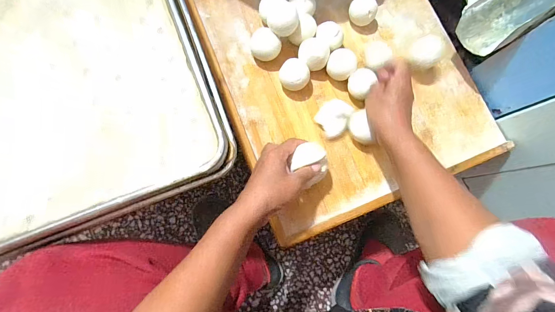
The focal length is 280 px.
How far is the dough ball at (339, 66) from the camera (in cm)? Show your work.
Opposite edges: (341, 48), (341, 81)
Actual size ≈ 5.5 cm
Apparent size = 81 − 48 = 33 px
Depth = focal length × actual size / apparent size = 280 × 5.5 / 33 = 46.7 cm
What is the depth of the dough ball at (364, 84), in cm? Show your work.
Opposite edges: (370, 69), (352, 97)
Actual size ≈ 5.5 cm
Apparent size = √((370 − 352)² + (97 − 69)²) = 33 px
Depth = focal length × actual size / apparent size = 280 × 5.5 / 33 = 46.7 cm
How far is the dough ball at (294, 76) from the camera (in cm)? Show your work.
Opposite edges: (294, 57), (294, 91)
Actual size ≈ 5.4 cm
Apparent size = 91 − 57 = 34 px
Depth = focal length × actual size / apparent size = 280 × 5.4 / 34 = 44.5 cm
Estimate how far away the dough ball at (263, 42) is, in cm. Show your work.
Opposite edges: (265, 27), (265, 61)
Actual size ≈ 5.7 cm
Apparent size = 61 − 27 = 34 px
Depth = focal length × actual size / apparent size = 280 × 5.7 / 34 = 46.9 cm
